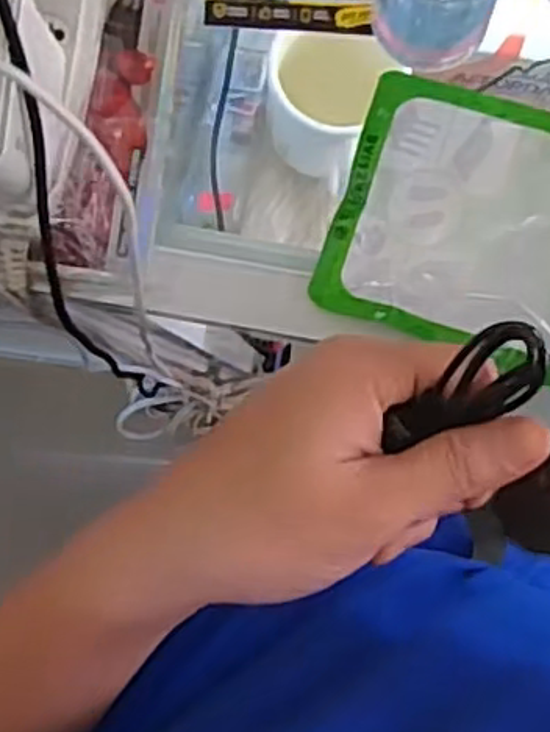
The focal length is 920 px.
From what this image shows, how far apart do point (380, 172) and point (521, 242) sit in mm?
62

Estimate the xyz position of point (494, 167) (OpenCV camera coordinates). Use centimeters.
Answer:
(8.7, -7.9, 36.2)

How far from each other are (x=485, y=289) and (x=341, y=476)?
0.414ft

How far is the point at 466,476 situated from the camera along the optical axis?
27.1 cm

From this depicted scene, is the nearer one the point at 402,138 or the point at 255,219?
the point at 402,138

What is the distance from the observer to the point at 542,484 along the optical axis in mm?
1334

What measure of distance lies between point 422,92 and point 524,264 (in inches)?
3.20

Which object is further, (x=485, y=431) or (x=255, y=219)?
(x=255, y=219)

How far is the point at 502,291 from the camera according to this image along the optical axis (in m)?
0.36

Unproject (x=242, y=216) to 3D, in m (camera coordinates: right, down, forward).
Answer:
(-0.020, -0.095, 0.583)

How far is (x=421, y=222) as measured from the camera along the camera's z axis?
364 millimetres

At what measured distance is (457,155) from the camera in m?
0.36

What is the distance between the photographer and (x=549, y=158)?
1.178 feet

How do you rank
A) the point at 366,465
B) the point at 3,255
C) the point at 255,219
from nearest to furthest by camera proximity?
1. the point at 366,465
2. the point at 3,255
3. the point at 255,219

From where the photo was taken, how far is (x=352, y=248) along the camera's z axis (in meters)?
0.36

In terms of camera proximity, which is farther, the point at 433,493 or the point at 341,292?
the point at 341,292

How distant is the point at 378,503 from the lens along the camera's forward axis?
0.27 metres

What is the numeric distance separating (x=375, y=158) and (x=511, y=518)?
104.9 cm

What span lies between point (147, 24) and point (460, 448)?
21.9 centimetres

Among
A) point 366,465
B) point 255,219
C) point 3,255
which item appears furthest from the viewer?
point 255,219

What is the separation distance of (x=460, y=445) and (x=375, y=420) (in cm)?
2.6

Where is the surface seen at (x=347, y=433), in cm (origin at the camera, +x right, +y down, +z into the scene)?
(2.2, 2.0, 27.3)

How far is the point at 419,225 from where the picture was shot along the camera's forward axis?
364mm
